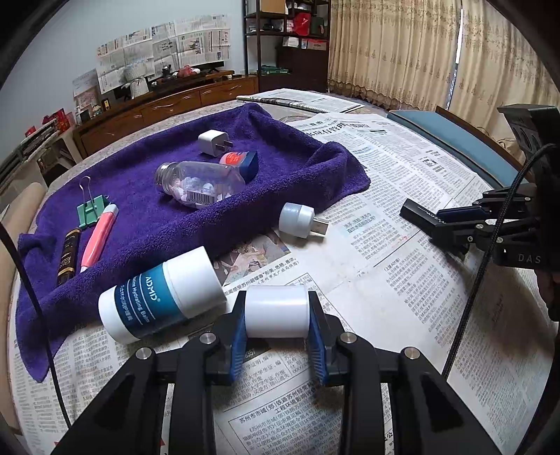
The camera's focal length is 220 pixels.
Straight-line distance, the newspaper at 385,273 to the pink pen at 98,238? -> 24.1 centimeters
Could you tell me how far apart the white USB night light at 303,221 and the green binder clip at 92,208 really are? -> About 21.8 centimeters.
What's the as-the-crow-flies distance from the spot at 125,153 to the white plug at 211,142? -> 13.0 centimeters or so.
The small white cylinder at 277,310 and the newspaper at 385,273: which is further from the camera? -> I'd go with the newspaper.
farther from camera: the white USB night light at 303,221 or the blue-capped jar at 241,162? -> The blue-capped jar, by depth.
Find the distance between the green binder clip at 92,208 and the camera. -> Its depth is about 16.6 centimeters.
